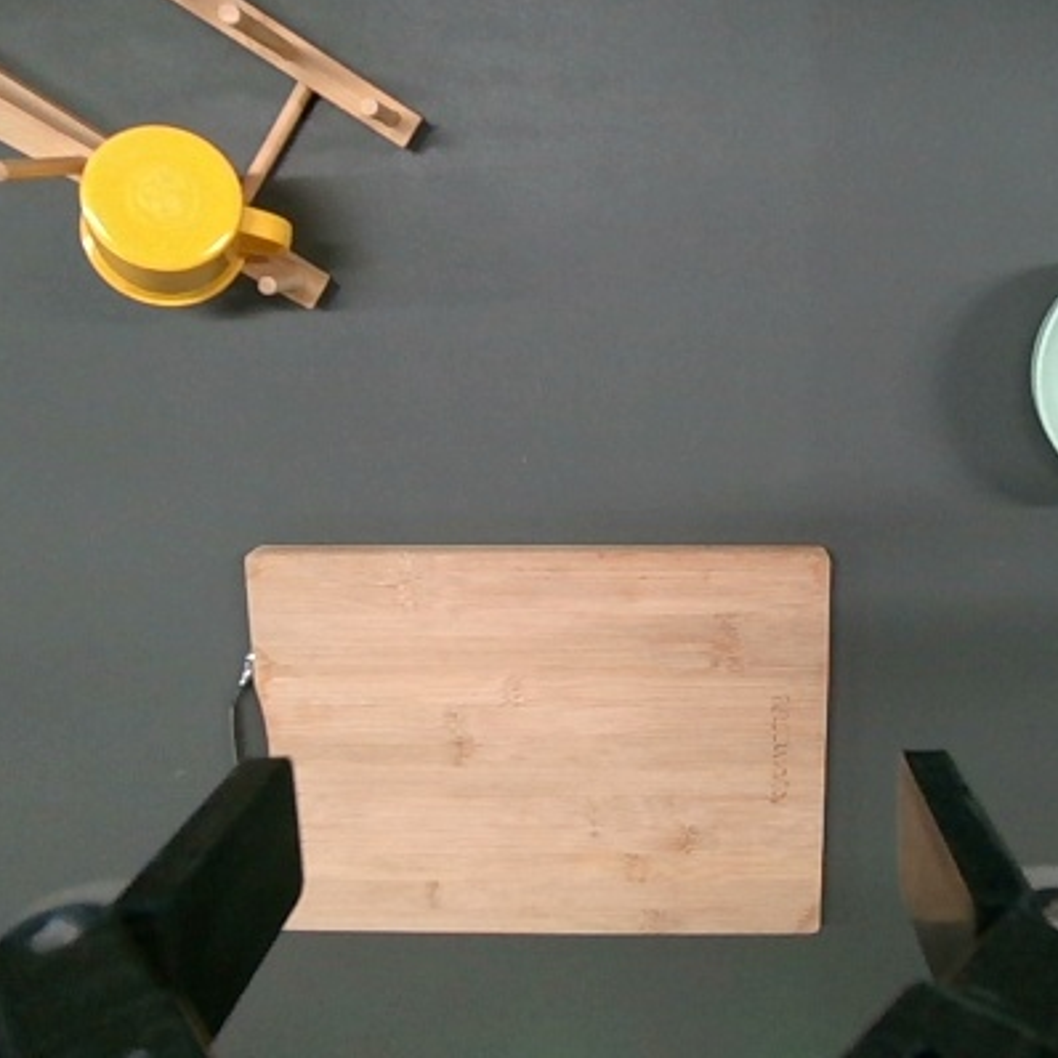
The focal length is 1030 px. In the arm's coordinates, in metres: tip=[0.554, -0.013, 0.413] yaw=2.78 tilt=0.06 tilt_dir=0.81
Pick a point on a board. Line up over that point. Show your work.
Board: at (540, 735)
Where the gripper would land: (666, 436)
Gap right in the image ≈ -0.075 m
Gap up in the image ≈ -0.171 m
Image right, in the arm's axes = (cos(yaw), sin(yaw)) = (cos(2.78), sin(2.78)) = (-0.935, 0.354)
Image up, in the arm's axes = (-sin(yaw), cos(yaw)) = (-0.354, -0.935)
Move = gap right * image right + gap up * image up = -0.075 * (-0.935, 0.354) + (-0.171) * (-0.354, -0.935) = (0.131, 0.133) m
Goal = tip + move = (0.554, -0.013) + (0.131, 0.133) = (0.685, 0.120) m
Distance to move = sqrt(0.131^2 + 0.133^2) = 0.187 m
Lined up before the move (within 0.02 m)? 0.187 >= 0.02, so no
